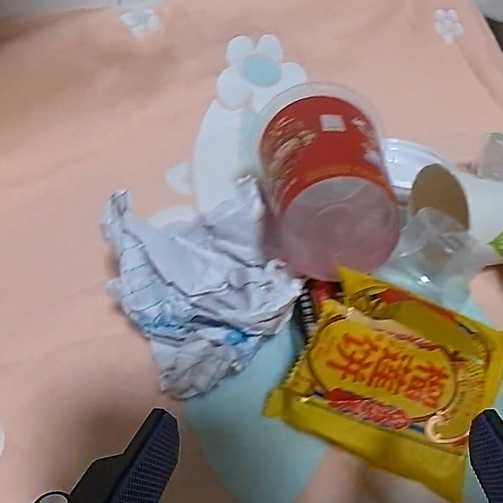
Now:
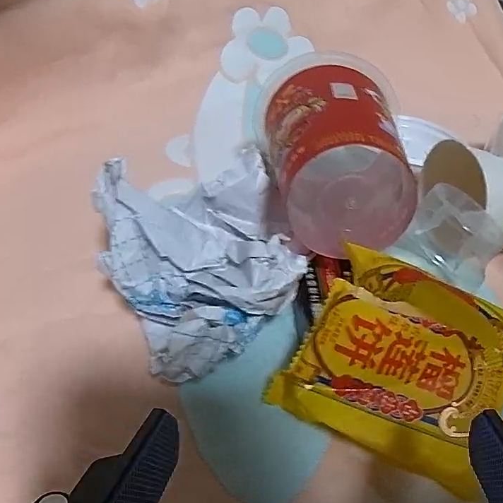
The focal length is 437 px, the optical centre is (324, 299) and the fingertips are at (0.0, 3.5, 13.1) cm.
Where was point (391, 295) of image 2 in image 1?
[379, 314]
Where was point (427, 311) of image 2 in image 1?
[412, 327]
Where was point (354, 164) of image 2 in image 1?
[342, 194]
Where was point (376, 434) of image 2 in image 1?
[367, 442]
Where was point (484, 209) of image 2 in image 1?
[467, 230]
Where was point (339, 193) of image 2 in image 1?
[329, 220]
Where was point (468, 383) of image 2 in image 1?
[452, 393]
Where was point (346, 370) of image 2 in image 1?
[339, 383]
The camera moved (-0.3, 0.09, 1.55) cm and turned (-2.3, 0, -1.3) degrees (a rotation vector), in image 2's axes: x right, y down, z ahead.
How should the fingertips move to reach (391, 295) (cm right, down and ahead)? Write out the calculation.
In image 1: (379, 314)
Lens distortion: small
Corrected for the turn = (379, 314) rotated by (2.3, 0, 1.3) degrees = (379, 298)
Parallax in x = 379 − 391 = -12 px
Pixels from centre = 379 − 324 = 55 px
Depth = (focal length × move right − pixels from centre × move ahead) ÷ parallax = (437 × (-0.3) − 55 × 1.55) ÷ (-12) = (-131.1 − 85.25) ÷ (-12) = -216.35 ÷ (-12) = 18.0 cm
Right of the camera = (x − centre x) × depth ÷ focal length = (391 − 324) × 18.0 ÷ 437 = 2.8 cm
Down from the camera = (y − centre y) × depth ÷ focal length = (295 − 299) × 18.0 ÷ 437 = -0.2 cm
Offset = (right, down, depth) − fingertips = (2.8, -0.2, 18.0) − (0.0, 3.5, 13.1) = (2.8, -3.7, 4.9) cm
Between the fingers? no
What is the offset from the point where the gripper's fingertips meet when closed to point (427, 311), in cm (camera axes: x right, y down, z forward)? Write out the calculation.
In image 1: (412, 327)
Lens distortion: small
Corrected for the turn = (412, 327) rotated by (2.3, 0, 1.3) degrees = (411, 311)
Parallax in x = 411 − 427 = -16 px
Pixels from centre = 411 − 324 = 87 px
Depth = (focal length × move right − pixels from centre × move ahead) ÷ parallax = (437 × (-0.3) − 87 × 1.55) ÷ (-16) = (-131.1 − 134.85) ÷ (-16) = -265.95 ÷ (-16) = 16.6 cm
Right of the camera = (x − centre x) × depth ÷ focal length = (427 − 324) × 16.6 ÷ 437 = 3.9 cm
Down from the camera = (y − centre y) × depth ÷ focal length = (311 − 299) × 16.6 ÷ 437 = 0.5 cm
Offset = (right, down, depth) − fingertips = (3.9, 0.5, 16.6) − (0.0, 3.5, 13.1) = (3.9, -3.0, 3.5) cm
Between the fingers? no
